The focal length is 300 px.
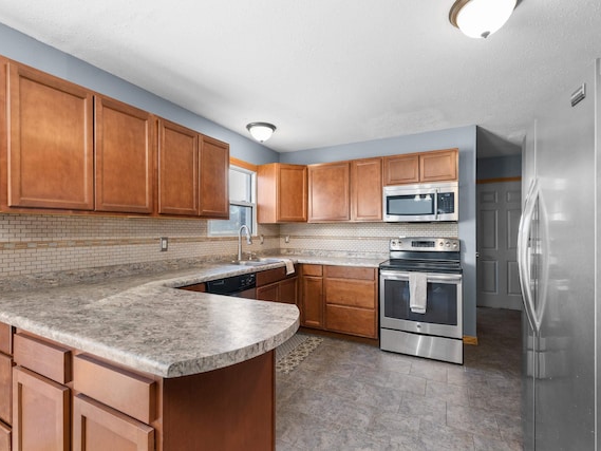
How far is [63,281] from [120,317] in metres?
1.16

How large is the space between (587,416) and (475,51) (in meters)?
2.11

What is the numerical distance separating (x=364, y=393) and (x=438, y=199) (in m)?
2.13

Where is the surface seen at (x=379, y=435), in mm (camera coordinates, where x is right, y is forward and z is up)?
(494, 1864, -1313)

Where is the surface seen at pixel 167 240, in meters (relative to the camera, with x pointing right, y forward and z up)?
(-1.25, 2.78, -0.14)

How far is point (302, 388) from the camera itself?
241 cm

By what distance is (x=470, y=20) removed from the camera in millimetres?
1569

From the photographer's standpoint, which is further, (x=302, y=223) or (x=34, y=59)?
(x=302, y=223)

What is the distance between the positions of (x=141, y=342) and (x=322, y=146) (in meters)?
3.85

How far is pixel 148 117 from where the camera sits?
216 cm

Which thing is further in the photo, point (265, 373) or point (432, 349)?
point (432, 349)

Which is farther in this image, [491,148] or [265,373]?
[491,148]

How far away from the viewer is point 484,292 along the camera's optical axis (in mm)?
5059

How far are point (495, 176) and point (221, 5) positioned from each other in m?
5.04

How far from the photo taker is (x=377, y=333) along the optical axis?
329cm

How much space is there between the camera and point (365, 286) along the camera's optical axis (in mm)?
3362

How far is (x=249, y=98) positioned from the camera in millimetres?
2732

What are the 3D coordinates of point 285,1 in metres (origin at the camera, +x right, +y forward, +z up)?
(-0.08, 1.57, 1.18)

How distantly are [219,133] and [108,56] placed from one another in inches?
56.0

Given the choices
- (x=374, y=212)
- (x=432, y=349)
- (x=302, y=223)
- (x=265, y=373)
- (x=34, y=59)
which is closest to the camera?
(x=265, y=373)

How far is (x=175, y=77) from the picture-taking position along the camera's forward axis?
2349 millimetres

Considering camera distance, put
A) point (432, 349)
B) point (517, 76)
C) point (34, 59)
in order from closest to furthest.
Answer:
point (34, 59) < point (517, 76) < point (432, 349)

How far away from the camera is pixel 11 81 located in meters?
1.47
